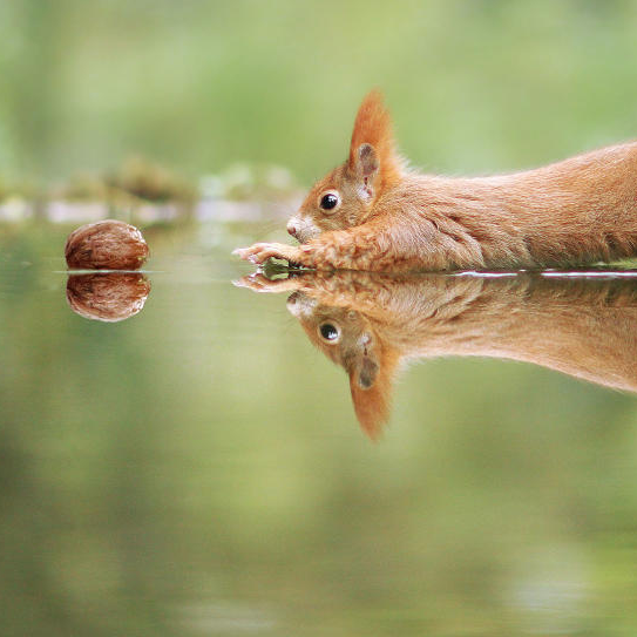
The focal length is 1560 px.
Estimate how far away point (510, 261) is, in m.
0.702
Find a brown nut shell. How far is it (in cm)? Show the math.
Pixel: (106, 246)
Edge pixels: (65, 248), (147, 245)
Apparent span = sqrt((147 - 65)^2 + (248 - 245)^2) = 82 px
Physical span ≈ 3.9 cm
Depth = focal length * physical span / apparent span = 1560 * 3.9 / 82 = 74.2 cm
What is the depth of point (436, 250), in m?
0.698
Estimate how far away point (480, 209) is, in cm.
70.4
